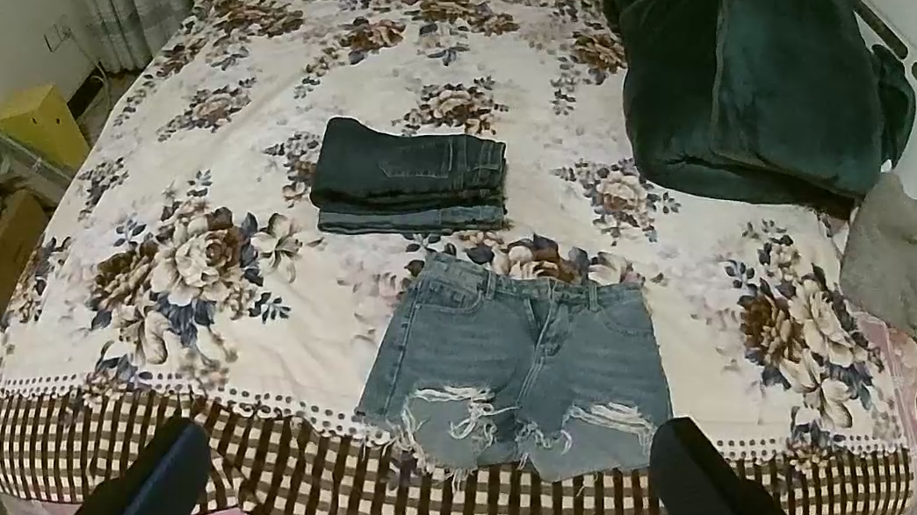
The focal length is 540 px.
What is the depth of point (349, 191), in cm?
92.9
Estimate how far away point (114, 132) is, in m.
1.204
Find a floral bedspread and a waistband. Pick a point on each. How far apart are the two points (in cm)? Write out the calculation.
Floral bedspread: at (184, 270), depth ≈ 91.9 cm
Waistband: at (463, 274), depth ≈ 91.5 cm
Difference across the image ≈ 50.5 cm
Depth difference = 91.9 - 91.5 = 0.4 cm
Straight-line distance = sqrt(difference across the image^2 + depth difference^2) = sqrt(50.5^2 + 0.4^2) = 50.5 cm
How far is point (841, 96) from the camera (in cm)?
84.3
